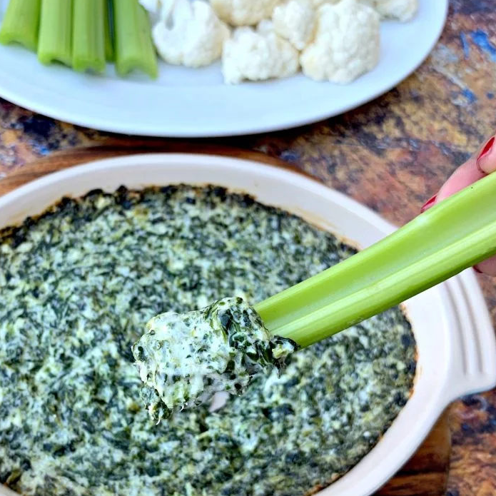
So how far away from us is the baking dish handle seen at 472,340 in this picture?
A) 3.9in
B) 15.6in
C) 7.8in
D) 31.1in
B) 15.6in

